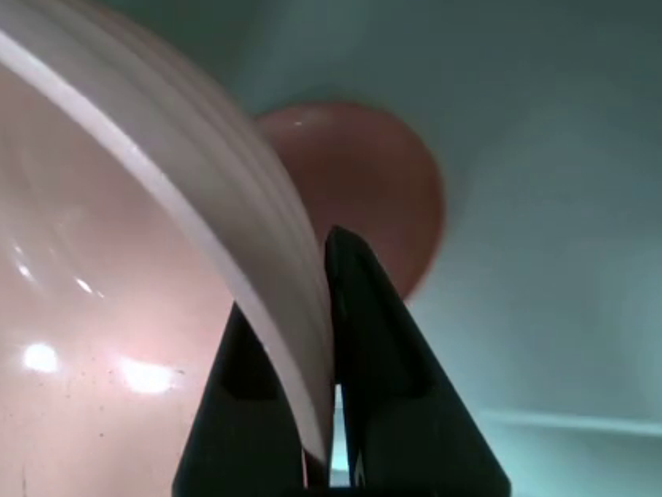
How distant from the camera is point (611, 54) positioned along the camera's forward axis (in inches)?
9.93

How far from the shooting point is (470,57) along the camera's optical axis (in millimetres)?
278

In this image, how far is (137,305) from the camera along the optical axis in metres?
0.14

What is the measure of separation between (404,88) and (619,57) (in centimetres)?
9.9

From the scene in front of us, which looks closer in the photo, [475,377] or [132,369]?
[132,369]

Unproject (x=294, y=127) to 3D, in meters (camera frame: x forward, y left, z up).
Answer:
(0.282, 0.021, 0.066)

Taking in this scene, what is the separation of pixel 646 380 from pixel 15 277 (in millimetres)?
220

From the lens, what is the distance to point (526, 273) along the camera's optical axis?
0.741ft

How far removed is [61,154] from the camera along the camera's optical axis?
0.421 feet

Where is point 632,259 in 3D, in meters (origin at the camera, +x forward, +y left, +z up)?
(0.215, -0.118, -0.005)

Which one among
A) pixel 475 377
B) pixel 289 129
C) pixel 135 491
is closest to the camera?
pixel 135 491

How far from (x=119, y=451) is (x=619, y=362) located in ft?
0.59

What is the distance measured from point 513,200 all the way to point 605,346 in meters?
0.07

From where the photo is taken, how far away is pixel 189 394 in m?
0.14

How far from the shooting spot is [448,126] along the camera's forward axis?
266mm

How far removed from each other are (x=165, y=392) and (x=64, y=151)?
73mm

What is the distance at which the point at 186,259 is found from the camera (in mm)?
138

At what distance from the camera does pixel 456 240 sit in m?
0.24

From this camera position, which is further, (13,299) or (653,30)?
(653,30)

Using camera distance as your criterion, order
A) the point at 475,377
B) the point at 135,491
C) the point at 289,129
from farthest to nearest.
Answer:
1. the point at 289,129
2. the point at 475,377
3. the point at 135,491

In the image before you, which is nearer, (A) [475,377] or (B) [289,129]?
(A) [475,377]

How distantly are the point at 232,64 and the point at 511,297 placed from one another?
0.23 meters

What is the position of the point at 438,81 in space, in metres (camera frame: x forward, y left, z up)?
(0.279, -0.056, 0.087)
